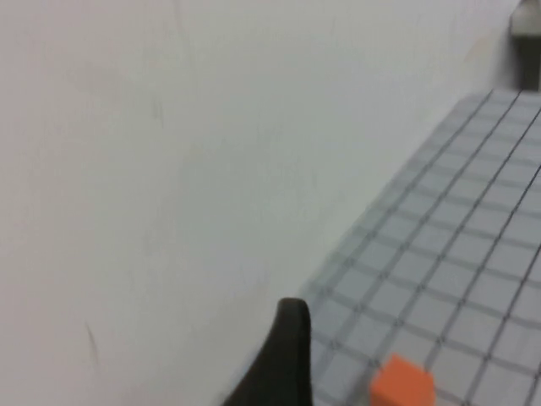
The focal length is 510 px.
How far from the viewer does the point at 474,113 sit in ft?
2.311

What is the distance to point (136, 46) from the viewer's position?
0.282 m

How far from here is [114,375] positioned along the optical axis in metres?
0.337

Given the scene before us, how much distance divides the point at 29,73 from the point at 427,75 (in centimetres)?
46.5

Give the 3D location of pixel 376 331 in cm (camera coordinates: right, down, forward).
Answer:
(8.9, 10.6, 44.4)

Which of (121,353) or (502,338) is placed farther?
(502,338)

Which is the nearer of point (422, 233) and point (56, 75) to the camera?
point (56, 75)

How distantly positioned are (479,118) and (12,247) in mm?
608

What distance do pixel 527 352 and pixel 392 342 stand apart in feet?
0.332

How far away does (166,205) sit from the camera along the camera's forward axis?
331mm

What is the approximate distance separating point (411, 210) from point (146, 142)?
34.5 cm

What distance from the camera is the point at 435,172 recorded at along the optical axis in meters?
0.609

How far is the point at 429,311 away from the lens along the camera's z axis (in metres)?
0.448

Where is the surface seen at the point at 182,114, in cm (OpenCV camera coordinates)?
(-5.6, -5.8, 32.0)

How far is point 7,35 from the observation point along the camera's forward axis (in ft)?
0.747

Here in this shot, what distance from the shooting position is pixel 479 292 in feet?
1.492

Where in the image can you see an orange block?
(403, 383)

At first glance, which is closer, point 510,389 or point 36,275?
point 36,275
